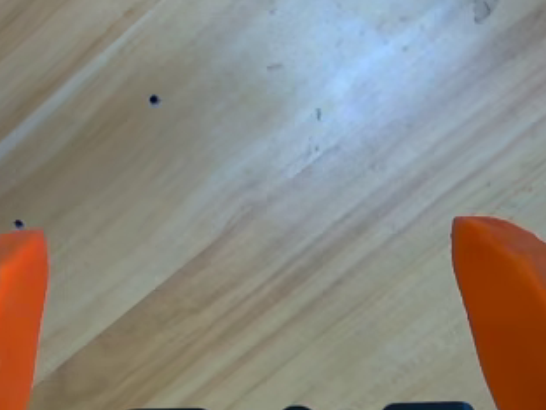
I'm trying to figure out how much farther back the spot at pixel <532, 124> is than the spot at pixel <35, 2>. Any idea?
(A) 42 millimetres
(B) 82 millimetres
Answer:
(A)
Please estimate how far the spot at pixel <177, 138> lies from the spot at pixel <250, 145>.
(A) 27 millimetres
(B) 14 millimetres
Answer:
(A)
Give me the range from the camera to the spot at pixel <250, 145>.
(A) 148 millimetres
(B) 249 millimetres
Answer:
(B)
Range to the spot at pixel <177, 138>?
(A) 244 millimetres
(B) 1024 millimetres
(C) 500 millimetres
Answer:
(A)
